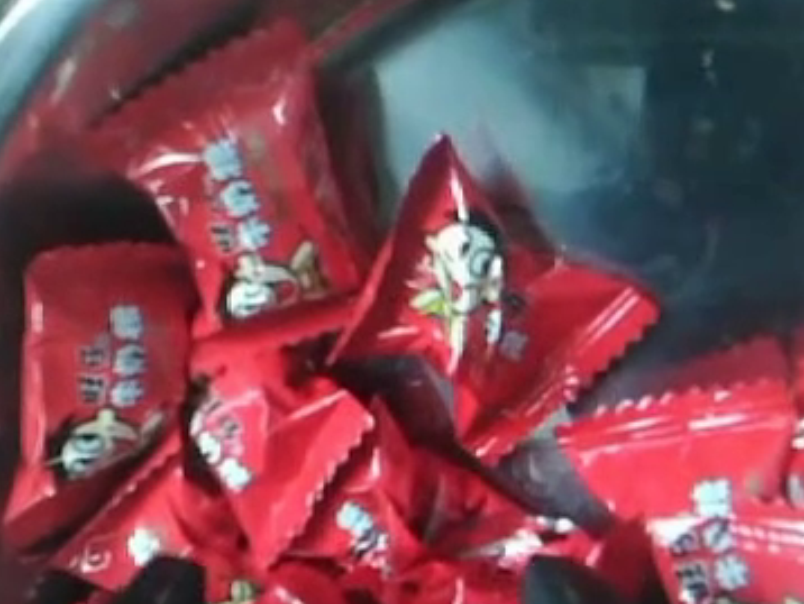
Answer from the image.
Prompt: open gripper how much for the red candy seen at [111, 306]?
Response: I'd put it at 2.0 centimetres.

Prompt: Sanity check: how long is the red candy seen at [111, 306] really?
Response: Looks like 3.6 centimetres.

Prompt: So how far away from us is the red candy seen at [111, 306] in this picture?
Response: I'd say 14.3 centimetres.

